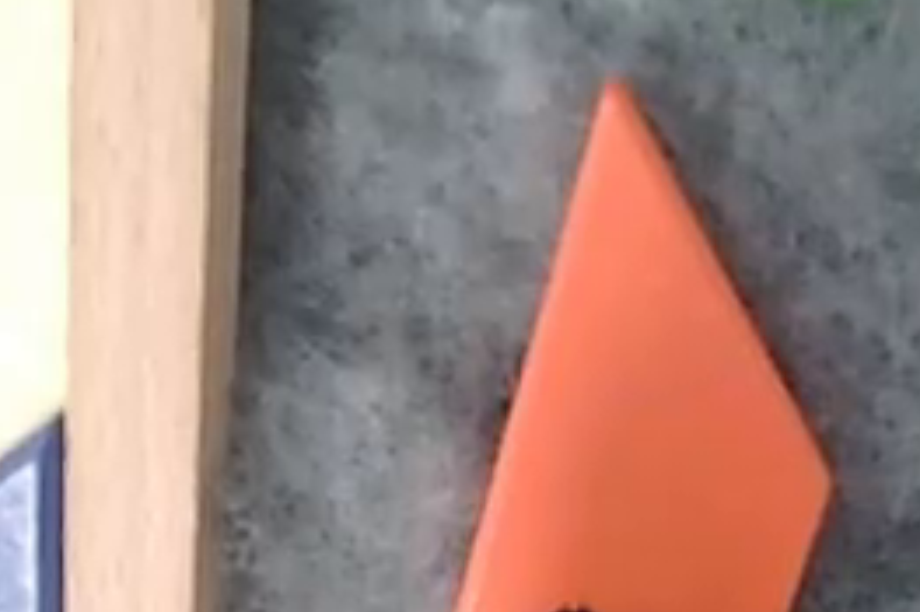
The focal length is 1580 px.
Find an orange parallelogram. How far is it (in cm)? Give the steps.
Position in the image: (655, 456)
Edges: (487, 494), (799, 584)
Size in the image = sqrt((799 - 487)^2 + (584 - 494)^2) = 325 px
Actual size ≈ 2.6 cm
Depth = focal length * actual size / size in the image = 1580 * 2.6 / 325 = 12.6 cm
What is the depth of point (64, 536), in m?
0.13
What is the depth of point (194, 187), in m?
0.12
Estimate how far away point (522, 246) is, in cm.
12.8
